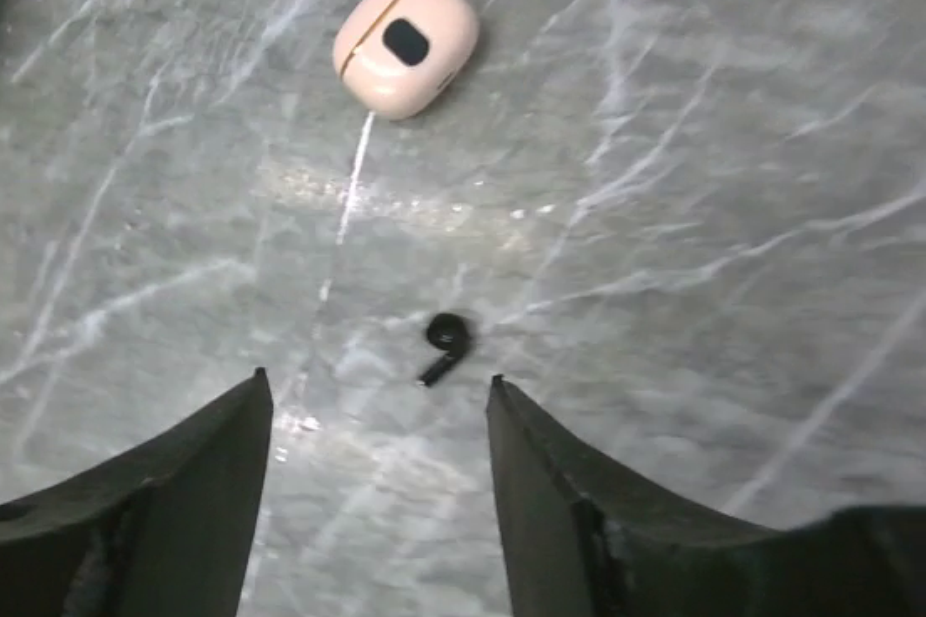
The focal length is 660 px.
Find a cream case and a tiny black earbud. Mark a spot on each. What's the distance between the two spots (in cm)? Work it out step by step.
Cream case: pixel (410, 36), depth ≈ 23.9 cm
Tiny black earbud: pixel (447, 332), depth ≈ 25.6 cm
Offset in the image plane ≈ 10.9 cm
Depth offset = 25.6 - 23.9 = 1.7 cm
Straight-line distance = sqrt(offset in the image plane^2 + depth offset^2) = sqrt(10.9^2 + 1.7^2) = 11.0 cm
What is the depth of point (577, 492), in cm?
8.3
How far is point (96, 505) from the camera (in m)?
0.077
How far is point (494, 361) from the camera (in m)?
0.256
